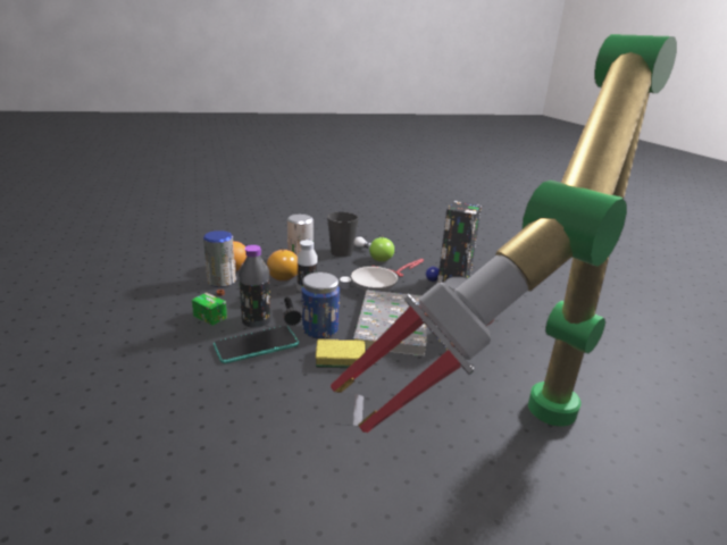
the phone seen at (255, 344) distance from viewpoint - 95.5 centimeters
the jar seen at (320, 305) depth from viewpoint - 95.9 centimeters
the can seen at (219, 258) z distance from camera - 113.9 centimeters
